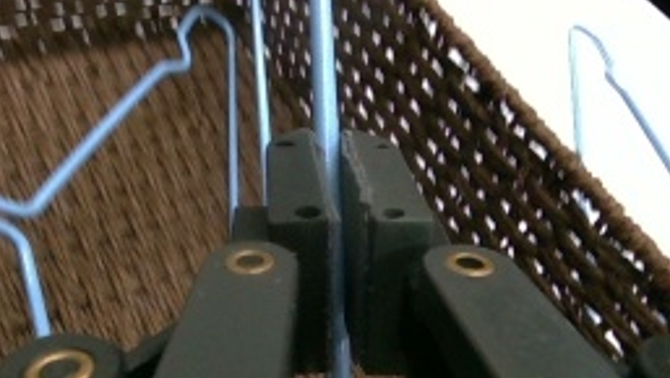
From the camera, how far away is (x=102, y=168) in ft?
0.896

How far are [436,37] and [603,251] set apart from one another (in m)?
0.108

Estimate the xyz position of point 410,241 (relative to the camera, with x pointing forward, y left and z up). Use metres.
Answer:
(0.087, -0.011, -0.008)

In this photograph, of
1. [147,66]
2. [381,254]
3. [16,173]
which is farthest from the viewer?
[147,66]

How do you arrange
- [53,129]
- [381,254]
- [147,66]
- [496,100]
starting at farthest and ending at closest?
[147,66], [53,129], [496,100], [381,254]

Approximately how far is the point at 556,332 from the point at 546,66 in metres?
0.477

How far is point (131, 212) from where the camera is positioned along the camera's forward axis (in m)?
0.264

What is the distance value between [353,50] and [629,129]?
12.05 inches

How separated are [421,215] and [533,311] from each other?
2.4 cm

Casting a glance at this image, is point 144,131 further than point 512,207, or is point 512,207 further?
point 144,131

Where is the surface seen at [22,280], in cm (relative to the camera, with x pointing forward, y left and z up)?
(22.5, 13.1, -3.8)

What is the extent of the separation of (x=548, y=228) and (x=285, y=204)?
157 mm

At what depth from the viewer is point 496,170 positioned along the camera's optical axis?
235 mm

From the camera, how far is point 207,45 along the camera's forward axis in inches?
13.97

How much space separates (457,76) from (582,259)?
0.285ft

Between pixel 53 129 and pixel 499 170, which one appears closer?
pixel 499 170

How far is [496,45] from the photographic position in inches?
19.46

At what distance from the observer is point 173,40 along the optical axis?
0.347 m

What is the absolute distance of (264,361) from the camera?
6.0 cm

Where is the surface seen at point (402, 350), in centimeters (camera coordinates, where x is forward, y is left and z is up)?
(9.0, -1.1, -2.6)

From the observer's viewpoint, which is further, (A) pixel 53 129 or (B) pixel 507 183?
(A) pixel 53 129

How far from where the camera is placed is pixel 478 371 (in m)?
0.064

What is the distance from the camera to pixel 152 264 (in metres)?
0.251
